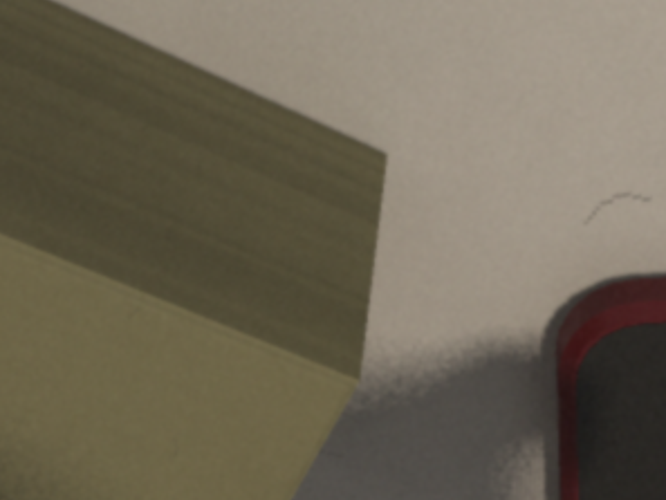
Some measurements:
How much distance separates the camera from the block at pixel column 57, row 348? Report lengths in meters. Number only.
0.101
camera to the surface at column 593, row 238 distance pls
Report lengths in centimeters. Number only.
14.2
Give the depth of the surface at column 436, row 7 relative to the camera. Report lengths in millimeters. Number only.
130
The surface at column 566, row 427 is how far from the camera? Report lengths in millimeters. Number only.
147
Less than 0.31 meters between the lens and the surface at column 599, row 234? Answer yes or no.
yes
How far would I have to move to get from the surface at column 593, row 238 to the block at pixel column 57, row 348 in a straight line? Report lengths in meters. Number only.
0.067
